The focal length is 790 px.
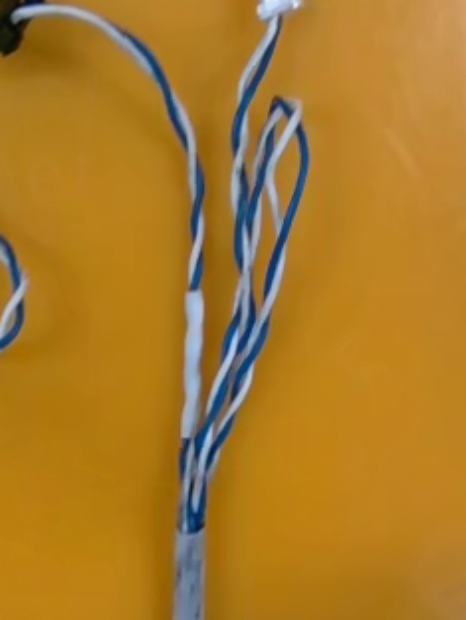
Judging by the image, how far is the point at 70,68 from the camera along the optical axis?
0.377 feet

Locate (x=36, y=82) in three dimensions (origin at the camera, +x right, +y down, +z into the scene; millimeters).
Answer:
(-28, -32, 115)

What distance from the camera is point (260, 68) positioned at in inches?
4.50

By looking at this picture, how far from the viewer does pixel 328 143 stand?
4.73 inches

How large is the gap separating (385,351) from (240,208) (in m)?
0.034

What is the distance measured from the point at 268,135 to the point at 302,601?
7.7cm

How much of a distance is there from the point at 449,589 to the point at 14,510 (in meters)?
0.077

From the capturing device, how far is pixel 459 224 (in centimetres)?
12.4

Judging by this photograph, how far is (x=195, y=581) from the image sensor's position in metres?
0.123

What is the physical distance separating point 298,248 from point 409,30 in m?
0.034

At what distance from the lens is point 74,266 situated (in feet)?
0.391

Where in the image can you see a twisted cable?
[211, 399]

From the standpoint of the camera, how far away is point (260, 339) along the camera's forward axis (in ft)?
0.388

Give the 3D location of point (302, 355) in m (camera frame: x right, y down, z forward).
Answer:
(0.011, 0.007, 0.125)

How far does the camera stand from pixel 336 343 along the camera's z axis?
125 mm
